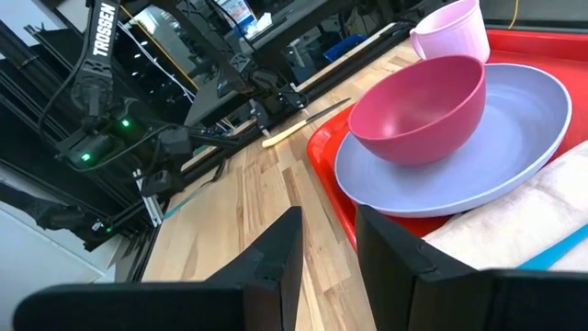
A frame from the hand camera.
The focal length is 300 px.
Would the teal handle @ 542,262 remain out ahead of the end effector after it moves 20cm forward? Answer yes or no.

No.

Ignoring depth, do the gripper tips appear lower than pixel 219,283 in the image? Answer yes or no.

No.

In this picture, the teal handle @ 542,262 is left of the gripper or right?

For alignment with the teal handle @ 542,262, the direction of travel is right.

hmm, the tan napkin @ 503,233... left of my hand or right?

To grasp the tan napkin, the jaws have to slide right.

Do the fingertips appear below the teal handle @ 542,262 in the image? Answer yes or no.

No.

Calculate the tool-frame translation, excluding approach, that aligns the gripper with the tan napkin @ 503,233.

The sideways and vertical offset from the gripper's axis to the tan napkin @ 503,233 is 15.6cm to the right and 8.1cm down.

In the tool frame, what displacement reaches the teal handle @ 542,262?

Using the gripper's own axes, the move from the fingertips to the teal handle @ 542,262 is 16.5cm to the right, 8.4cm down and 8.1cm forward.

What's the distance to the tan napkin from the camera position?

The distance between the lens and the tan napkin is 24.3cm.

